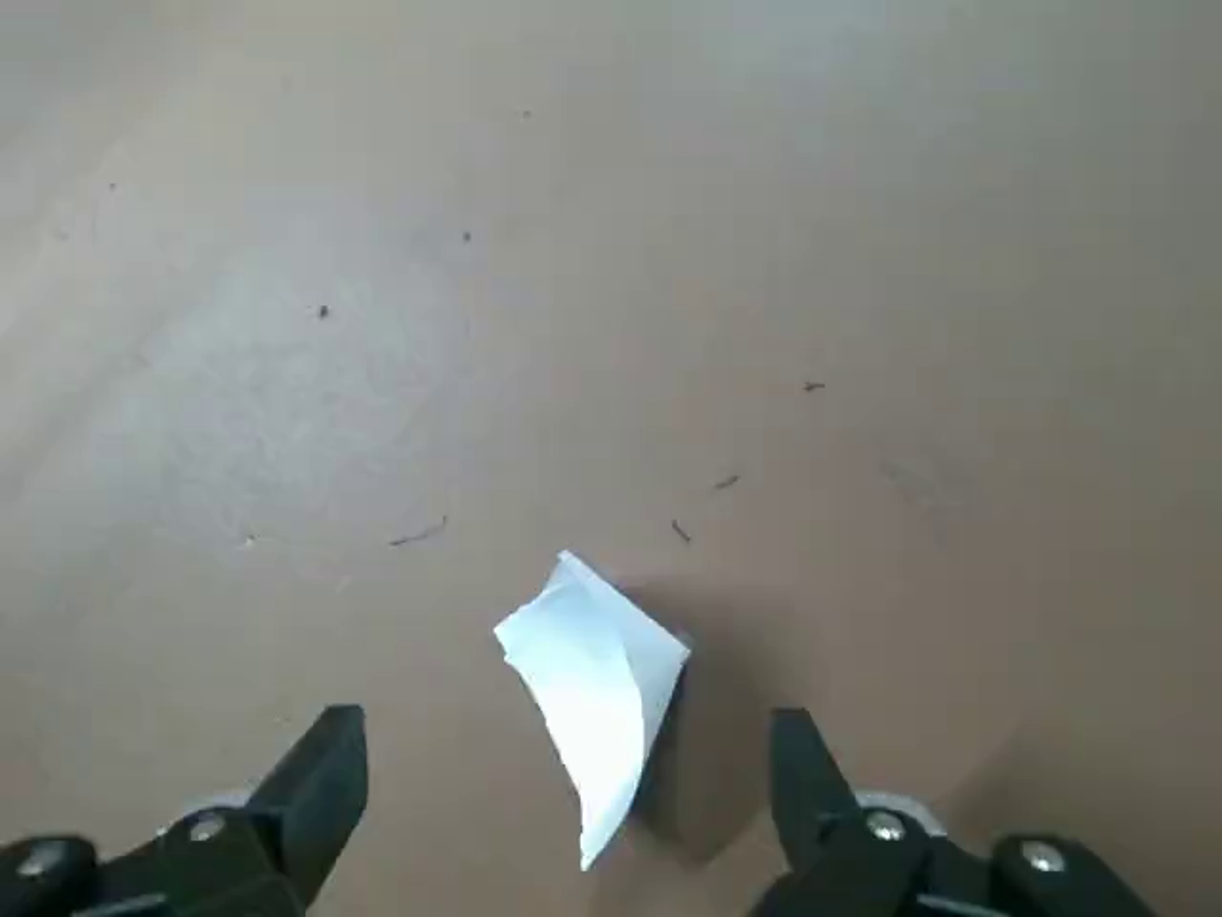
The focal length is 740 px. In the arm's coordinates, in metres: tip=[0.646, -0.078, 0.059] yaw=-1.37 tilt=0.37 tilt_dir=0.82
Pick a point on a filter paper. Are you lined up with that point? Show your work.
Filter paper: at (600, 698)
Going straight down, the gripper lands at: (603, 703)
Gap right in the image ≈ -0.001 m
Gap up in the image ≈ 0.001 m
Image right, in the arm's axes = (cos(yaw), sin(yaw)) = (cos(-1.37), sin(-1.37)) = (0.199, -0.980)
Image up, in the arm's axes = (-sin(yaw), cos(yaw)) = (0.980, 0.199)
Move = gap right × image right + gap up × image up = -0.001 × (0.199, -0.980) + 0.001 × (0.980, 0.199) = (0.001, 0.001) m
New position = tip + move = (0.646, -0.078) + (0.001, 0.001) = (0.647, -0.077) m
Distance to move = √(0.001² + 0.001²) = 0.001 m
Lined up (within 0.02 m)? 0.001 < 0.02, so yes
